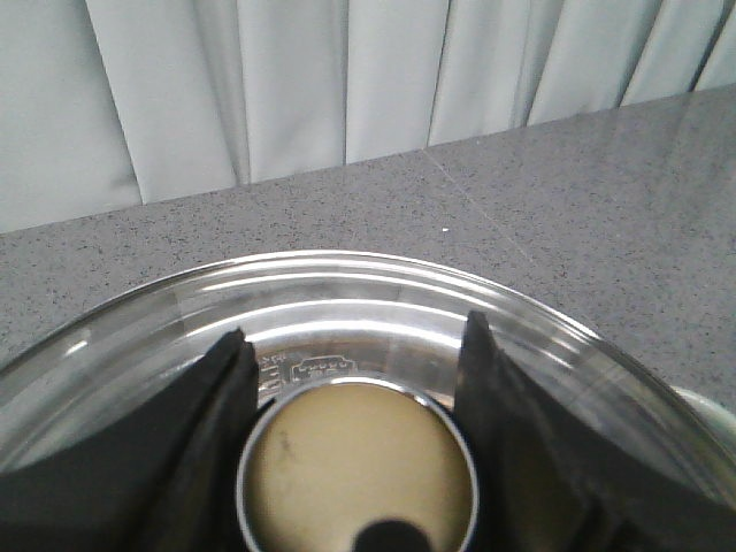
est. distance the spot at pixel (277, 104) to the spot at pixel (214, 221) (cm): 11.4
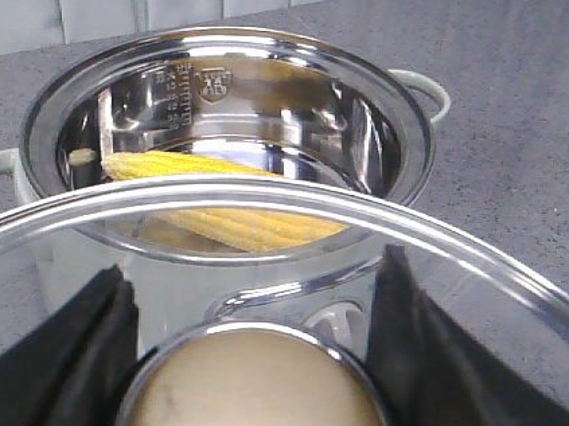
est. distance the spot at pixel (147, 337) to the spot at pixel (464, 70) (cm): 60.8
